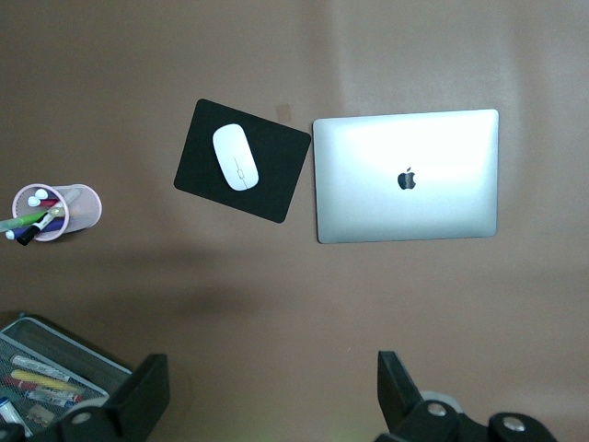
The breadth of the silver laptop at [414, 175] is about 20.8 centimetres.
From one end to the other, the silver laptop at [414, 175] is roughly 30.2 centimetres.
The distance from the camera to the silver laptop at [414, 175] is 59.7 centimetres.
